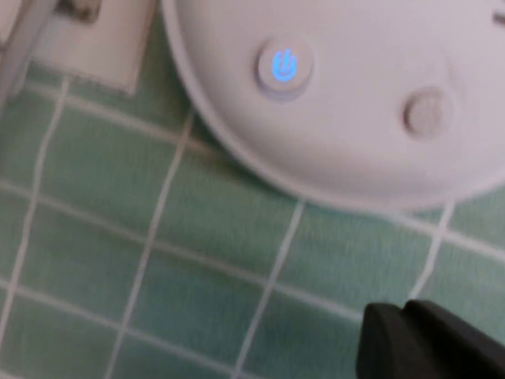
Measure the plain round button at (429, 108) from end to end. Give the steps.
Real size ~ 1.4 cm
Endpoints: (429, 88), (429, 137)
Size in pixels = 137 - 88 = 49 px
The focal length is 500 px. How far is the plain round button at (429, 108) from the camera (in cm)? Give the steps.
Depth = focal length * real size / size in pixels = 500 * 1.4 / 49 = 14.3 cm
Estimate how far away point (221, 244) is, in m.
0.19
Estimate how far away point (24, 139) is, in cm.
19.0
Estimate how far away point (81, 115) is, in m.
0.19
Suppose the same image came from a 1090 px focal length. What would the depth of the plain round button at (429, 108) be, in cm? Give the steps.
Depth = focal length * real size / size in pixels = 1090 * 1.4 / 49 = 31.1 cm
